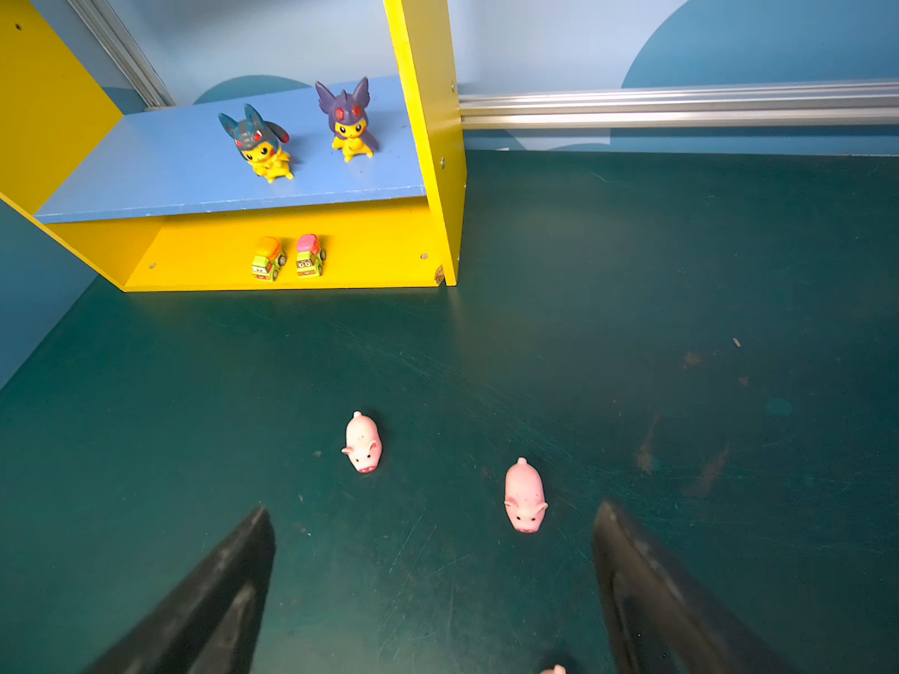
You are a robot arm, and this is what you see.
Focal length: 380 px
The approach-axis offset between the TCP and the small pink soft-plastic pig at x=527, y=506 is 15 centimetres.
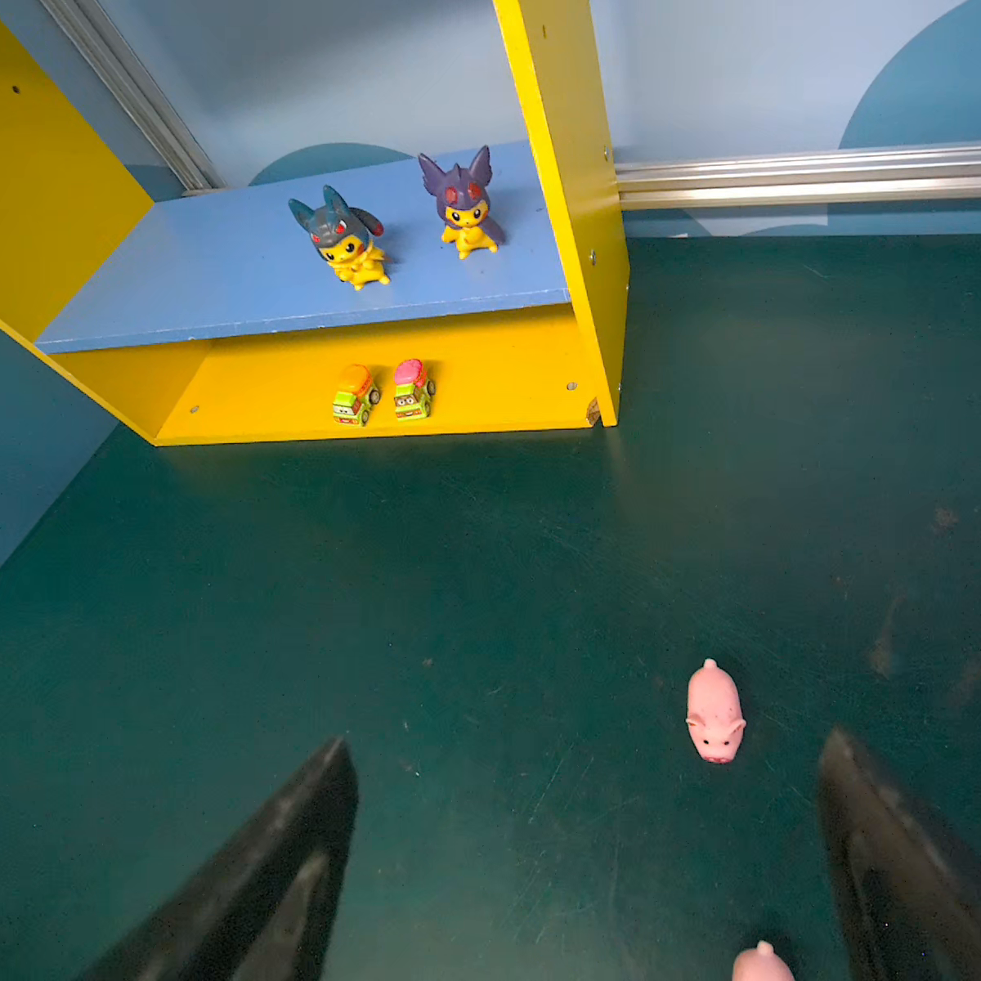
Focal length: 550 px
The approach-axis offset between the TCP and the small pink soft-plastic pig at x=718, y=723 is 16 centimetres.
